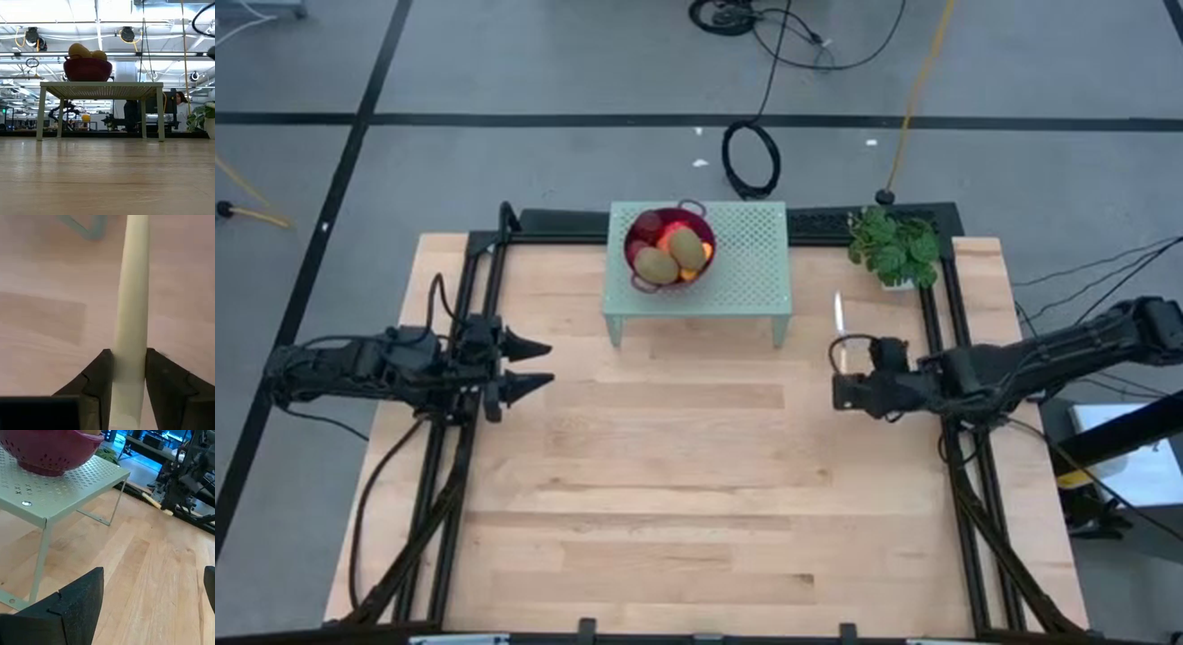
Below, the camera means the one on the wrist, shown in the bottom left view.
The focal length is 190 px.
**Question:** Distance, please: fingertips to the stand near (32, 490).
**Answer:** 0.184 meters.

